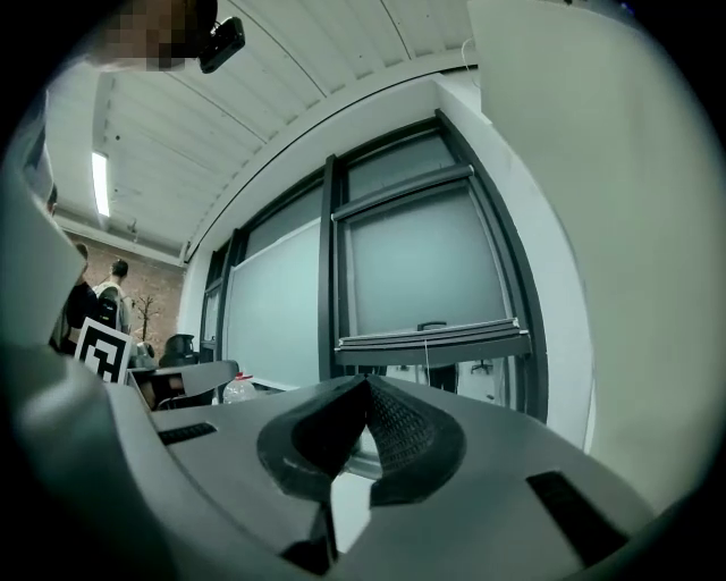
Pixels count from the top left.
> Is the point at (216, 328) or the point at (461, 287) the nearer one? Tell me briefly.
Should be the point at (461, 287).
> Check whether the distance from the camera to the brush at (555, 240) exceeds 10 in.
The camera can't see the brush from here.
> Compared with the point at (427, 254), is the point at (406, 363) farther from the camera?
No
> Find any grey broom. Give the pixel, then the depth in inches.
I can't find the grey broom in this picture.
